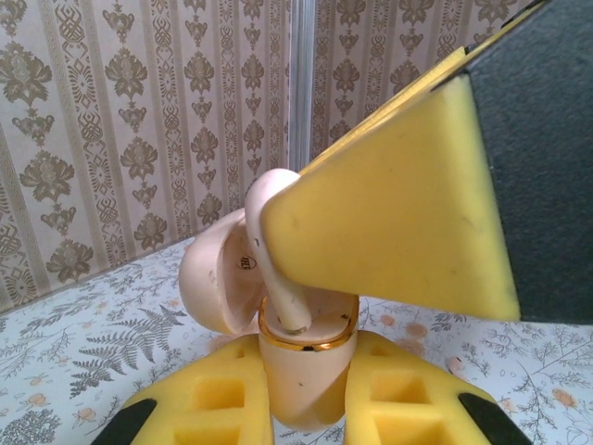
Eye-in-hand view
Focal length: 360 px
Is the surface at 296,24 less than 200 cm from the camera?
=> yep
Say whether the surface at 82,238 sits closer to the lens than the surface at 495,379 does.
=> nope
Please determine how far apart the surface at 495,379 and the surface at 296,24 are.
=> Straight line: 78.3 cm.
Depth of the surface at 27,226 from the viewer?
=> The camera is 50.4 cm from the surface at 27,226.
Can you tell me which is farther away, the surface at 93,216 or the surface at 294,186?
=> The surface at 93,216 is deeper.
Along the viewing direction, how far away is the surface at 286,412?
=> That's 8.2 cm.
Any idea how far the surface at 294,186 is from the surface at 93,216?
=> Around 61.1 cm.
